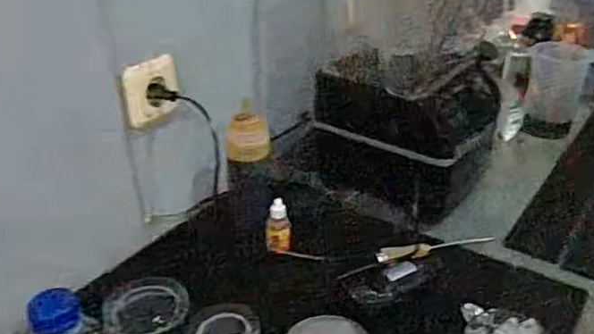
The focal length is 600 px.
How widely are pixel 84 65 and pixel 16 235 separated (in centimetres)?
21.9

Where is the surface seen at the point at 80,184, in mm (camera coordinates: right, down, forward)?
(-268, 21, 813)

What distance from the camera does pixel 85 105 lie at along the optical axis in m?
0.79

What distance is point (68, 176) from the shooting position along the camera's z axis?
80.4 cm

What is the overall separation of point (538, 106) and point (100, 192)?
0.84m

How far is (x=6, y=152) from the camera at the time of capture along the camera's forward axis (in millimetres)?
758

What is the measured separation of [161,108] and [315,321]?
13.70 inches

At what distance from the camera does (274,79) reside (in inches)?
38.81

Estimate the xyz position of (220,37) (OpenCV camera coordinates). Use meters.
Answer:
(-0.112, -0.200, 0.946)

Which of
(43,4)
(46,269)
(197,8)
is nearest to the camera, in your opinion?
(43,4)

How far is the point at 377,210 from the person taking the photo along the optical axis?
95.9cm

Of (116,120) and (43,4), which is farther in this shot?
(116,120)

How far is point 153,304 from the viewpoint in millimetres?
655

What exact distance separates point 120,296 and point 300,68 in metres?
0.48

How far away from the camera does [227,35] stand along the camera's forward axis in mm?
950

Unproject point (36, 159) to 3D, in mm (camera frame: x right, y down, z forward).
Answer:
(-308, -10, 780)

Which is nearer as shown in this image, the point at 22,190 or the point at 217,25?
the point at 22,190

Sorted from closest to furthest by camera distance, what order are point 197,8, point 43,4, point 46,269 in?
point 43,4, point 46,269, point 197,8

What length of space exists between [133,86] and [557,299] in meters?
0.61

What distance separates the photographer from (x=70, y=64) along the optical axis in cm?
76.8

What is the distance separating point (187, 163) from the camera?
901 mm

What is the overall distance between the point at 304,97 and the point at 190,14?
21.7 cm
